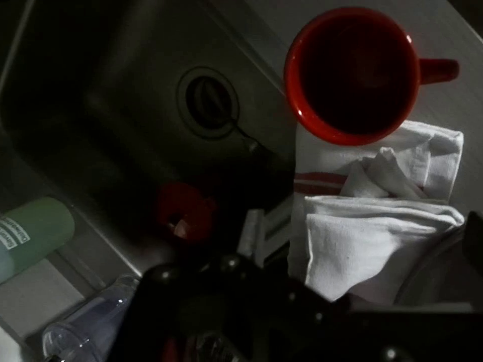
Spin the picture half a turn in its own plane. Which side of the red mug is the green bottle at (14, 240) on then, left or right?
right
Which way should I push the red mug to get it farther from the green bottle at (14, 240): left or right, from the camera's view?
right
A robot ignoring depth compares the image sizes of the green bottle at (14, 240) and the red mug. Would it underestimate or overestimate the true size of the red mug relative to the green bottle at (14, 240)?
overestimate
